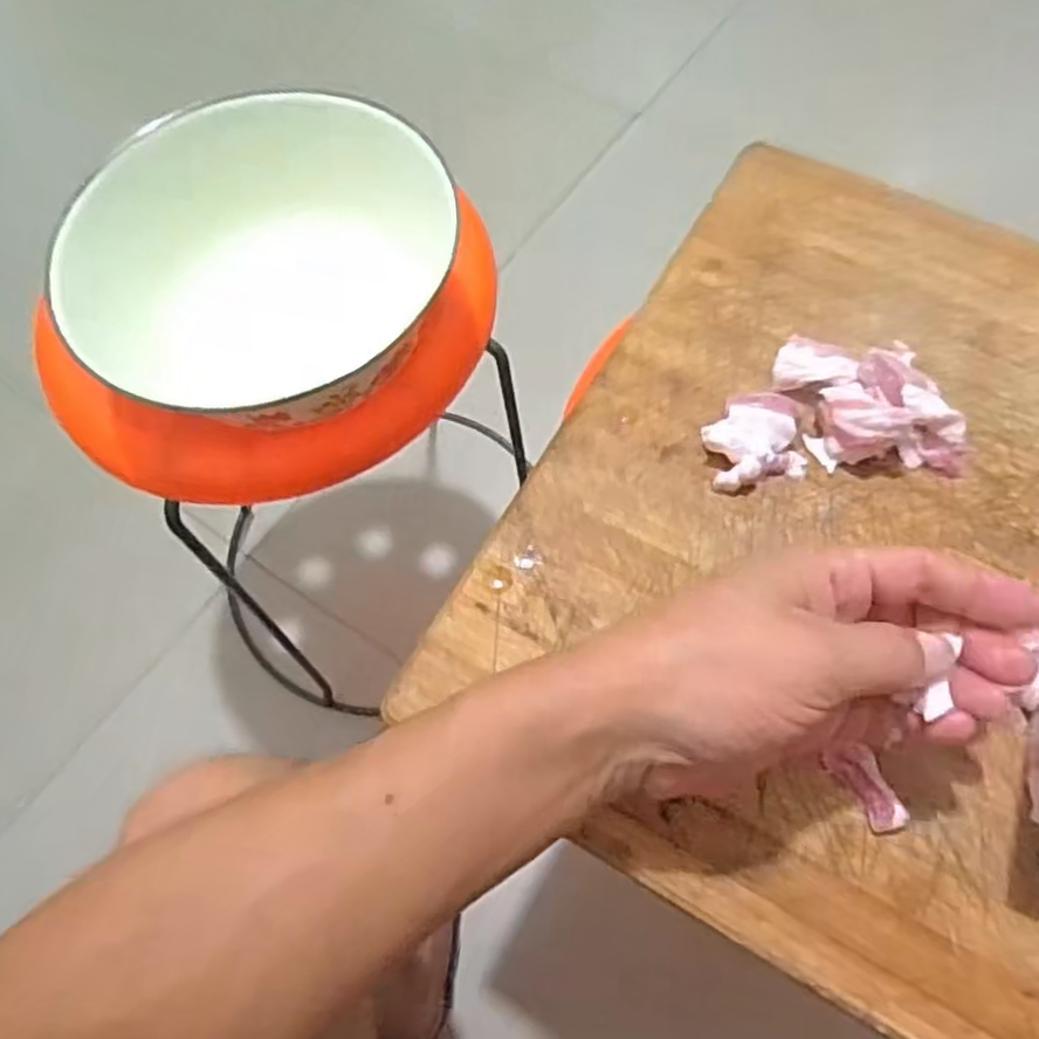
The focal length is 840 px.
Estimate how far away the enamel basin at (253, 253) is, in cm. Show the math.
Edge pixels: (49, 253), (455, 253)
True span ~ 21.2 cm
Span in the image = 455 - 49 = 406 px
Distance = focal length * true span / span in the image = 840 * 21.2 / 406 = 43.9 cm
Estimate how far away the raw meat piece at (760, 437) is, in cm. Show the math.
Edge pixels: (700, 435), (803, 408)
True span ~ 5.1 cm
Span in the image = sqrt((803 - 700)**2 + (435 - 408)**2) = 106 px
Distance = focal length * true span / span in the image = 840 * 5.1 / 106 = 40.4 cm
